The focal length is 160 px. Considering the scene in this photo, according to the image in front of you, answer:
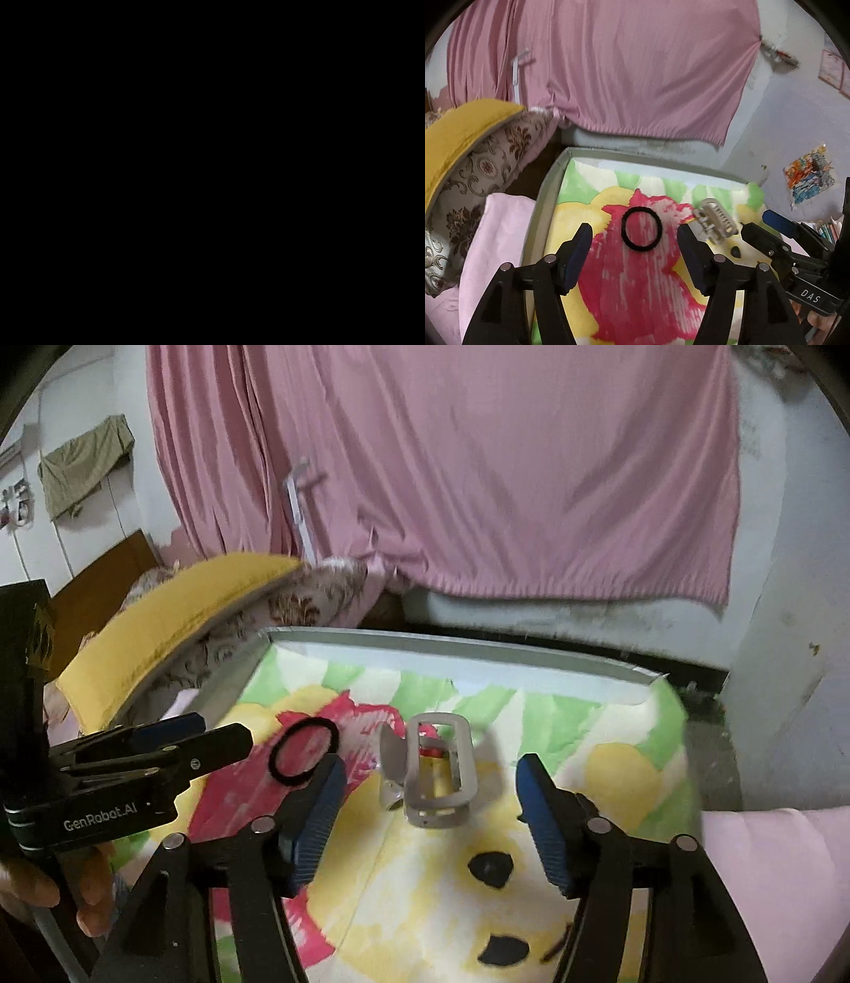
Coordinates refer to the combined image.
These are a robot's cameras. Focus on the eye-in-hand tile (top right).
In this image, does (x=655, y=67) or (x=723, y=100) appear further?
(x=723, y=100)

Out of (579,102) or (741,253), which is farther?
(579,102)

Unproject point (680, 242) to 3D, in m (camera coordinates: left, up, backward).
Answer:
(-0.030, -0.038, -0.101)

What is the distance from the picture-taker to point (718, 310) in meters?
0.04

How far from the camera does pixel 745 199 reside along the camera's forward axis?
273 millimetres

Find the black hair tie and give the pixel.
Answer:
(641,229)

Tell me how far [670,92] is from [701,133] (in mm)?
389

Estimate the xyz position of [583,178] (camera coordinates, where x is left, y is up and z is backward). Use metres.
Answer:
(0.069, 0.008, -0.211)

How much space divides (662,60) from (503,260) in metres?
1.05

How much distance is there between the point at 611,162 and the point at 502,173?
41.3 centimetres

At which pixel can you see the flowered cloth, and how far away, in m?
(643,292), 0.134 m

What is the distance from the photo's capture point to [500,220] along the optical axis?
0.469ft

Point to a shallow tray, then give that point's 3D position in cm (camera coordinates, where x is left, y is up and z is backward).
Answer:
[542,201], at (9.6, -1.8, -14.9)

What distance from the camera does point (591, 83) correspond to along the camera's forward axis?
0.85 meters

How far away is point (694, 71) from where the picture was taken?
774mm

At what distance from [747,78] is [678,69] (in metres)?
0.52

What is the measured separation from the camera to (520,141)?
49.3 cm

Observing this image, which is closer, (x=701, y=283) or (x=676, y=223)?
(x=701, y=283)

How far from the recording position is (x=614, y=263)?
0.15 metres

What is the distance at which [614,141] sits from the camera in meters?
1.17
